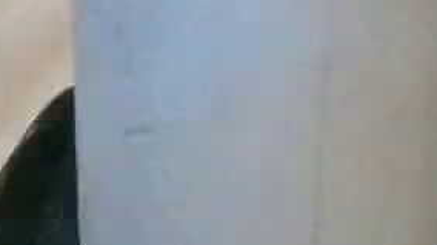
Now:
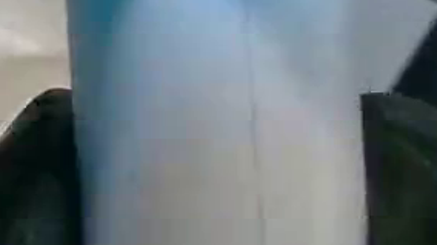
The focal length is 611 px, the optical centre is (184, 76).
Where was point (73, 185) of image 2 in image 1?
on the gripper
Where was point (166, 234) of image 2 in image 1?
out of view
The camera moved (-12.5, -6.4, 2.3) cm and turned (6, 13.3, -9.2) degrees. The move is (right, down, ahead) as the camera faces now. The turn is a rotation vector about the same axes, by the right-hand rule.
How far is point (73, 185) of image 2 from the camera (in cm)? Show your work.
In image 1: it moves with the camera, so can't triangulate
Estimated depth ≈ 8.4 cm
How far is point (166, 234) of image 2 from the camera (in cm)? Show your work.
In image 1: out of view, so can't triangulate
Estimated depth ≈ 7.7 cm
